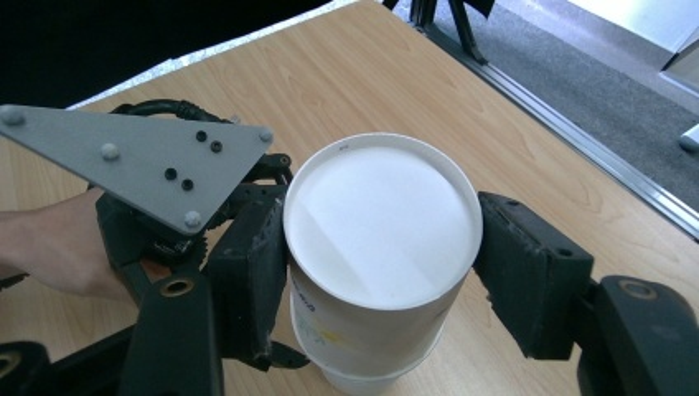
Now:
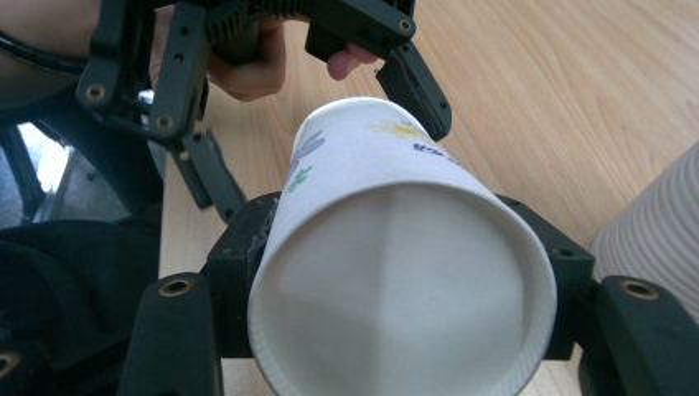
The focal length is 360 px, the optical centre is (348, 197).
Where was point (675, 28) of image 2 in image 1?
[379, 128]
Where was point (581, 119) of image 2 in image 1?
hidden
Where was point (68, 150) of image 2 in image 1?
out of view
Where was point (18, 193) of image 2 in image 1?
out of view
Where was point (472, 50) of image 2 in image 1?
hidden
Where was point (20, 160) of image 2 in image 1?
out of view
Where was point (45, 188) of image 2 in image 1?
out of view
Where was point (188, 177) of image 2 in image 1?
moved
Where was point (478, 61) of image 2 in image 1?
hidden
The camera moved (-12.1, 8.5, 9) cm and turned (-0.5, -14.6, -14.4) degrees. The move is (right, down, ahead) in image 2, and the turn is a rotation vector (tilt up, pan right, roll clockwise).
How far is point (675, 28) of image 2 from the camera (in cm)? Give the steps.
Match in image 1: (379, 128)
Lens distortion: small
Without the rotation = (379, 128) rotated by (0.5, 14.6, 14.4) degrees = (493, 143)
Parallax in x = 493 - 675 = -182 px
Pixels from centre = 493 - 348 = 145 px
Depth = (focal length · move right - pixels from centre · move ahead) / parallax = (360 · (-12.1) - 145 · 9) / (-182) = (-4356 - 1305) / (-182) = -5661 / (-182) = 31.1 cm
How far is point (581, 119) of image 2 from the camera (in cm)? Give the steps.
Match in image 1: hidden, so can't triangulate
Estimated depth ≈ 26.2 cm
